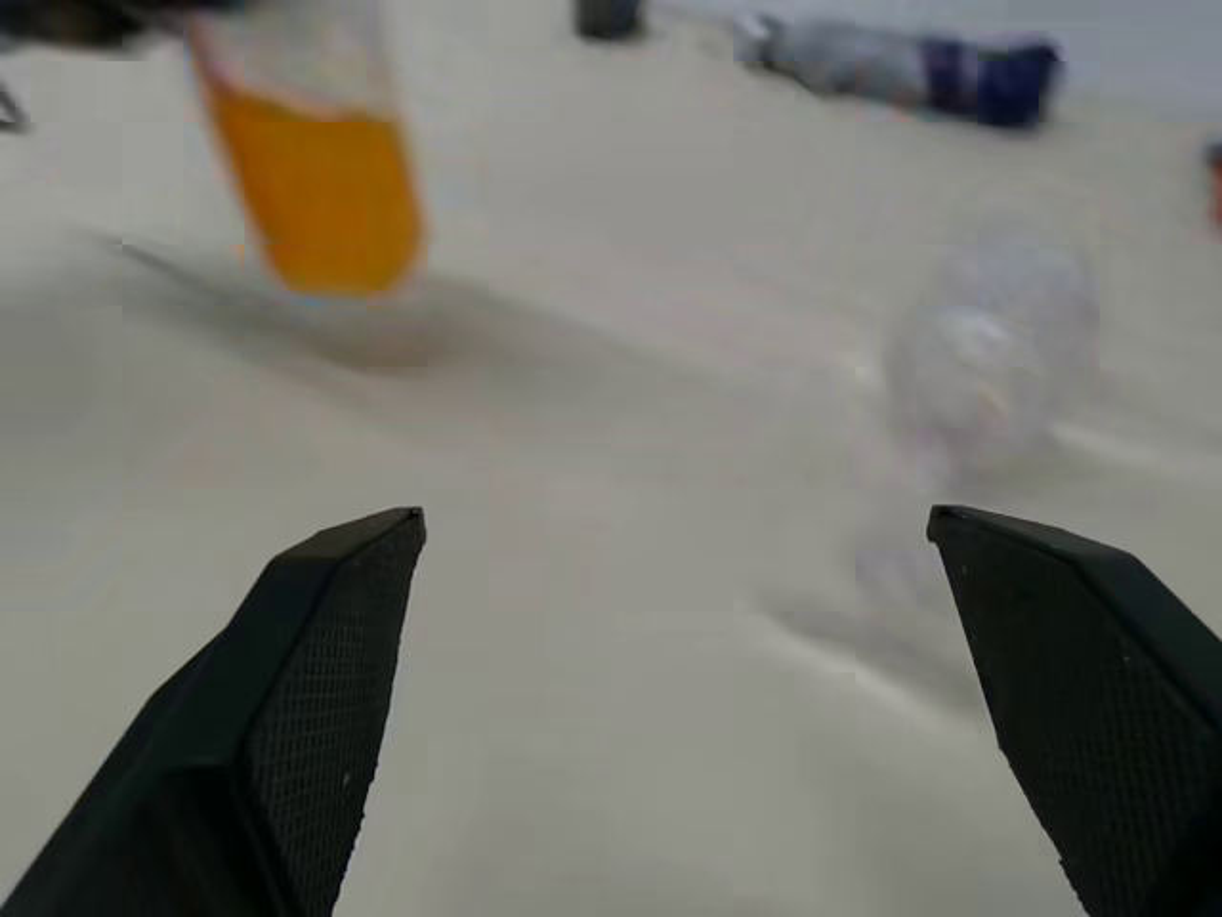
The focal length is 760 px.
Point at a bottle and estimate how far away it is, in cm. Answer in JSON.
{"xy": [999, 86], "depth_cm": 50.4}
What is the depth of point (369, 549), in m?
0.08
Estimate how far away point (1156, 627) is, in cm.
6.6
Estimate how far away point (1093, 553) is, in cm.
7.6
